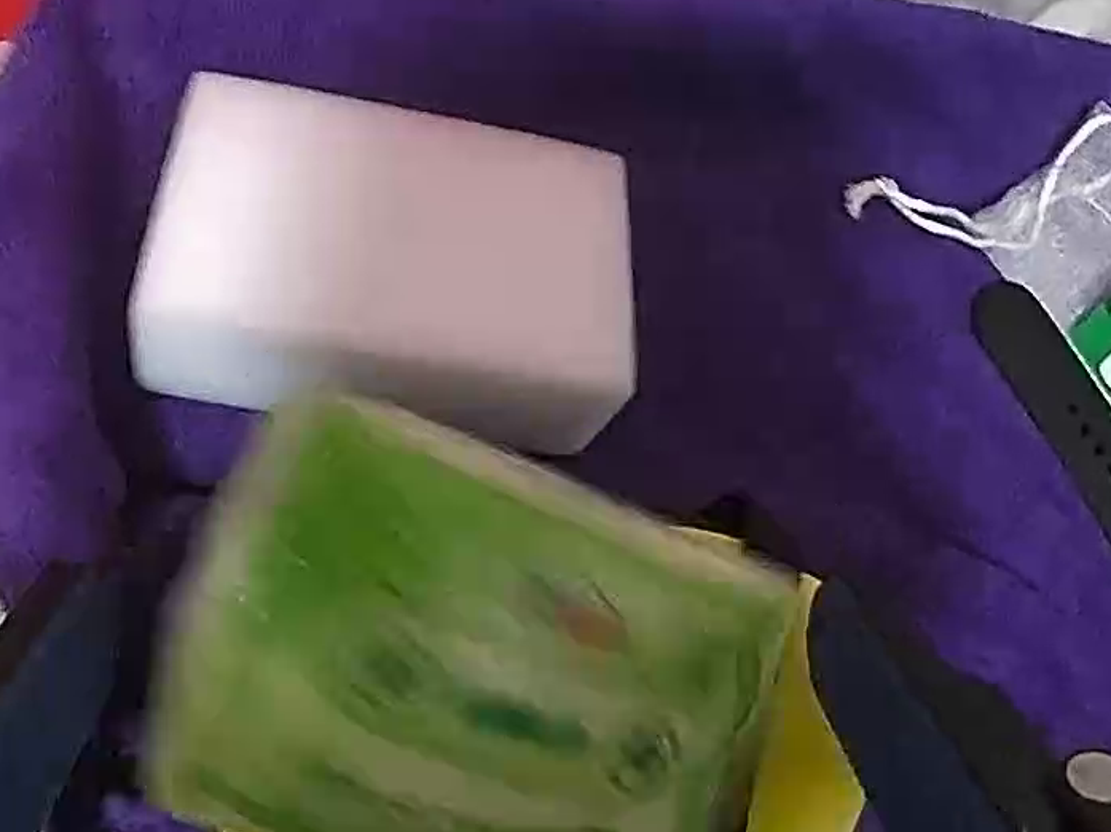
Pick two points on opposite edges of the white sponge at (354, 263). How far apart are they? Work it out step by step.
True size ≈ 8.1 cm
Edges: (148, 225), (634, 316)
Size in the image = √((634 - 148)² + (316 - 225)²) = 494 px
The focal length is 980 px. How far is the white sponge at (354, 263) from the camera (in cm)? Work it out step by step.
Distance from the camera = focal length × true size / size in the image = 980 × 8.1 / 494 = 16.1 cm
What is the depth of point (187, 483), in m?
0.16
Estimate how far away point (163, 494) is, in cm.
15.6
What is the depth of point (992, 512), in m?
0.20
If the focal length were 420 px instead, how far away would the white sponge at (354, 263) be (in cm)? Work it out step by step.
Distance from the camera = focal length × true size / size in the image = 420 × 8.1 / 494 = 6.9 cm
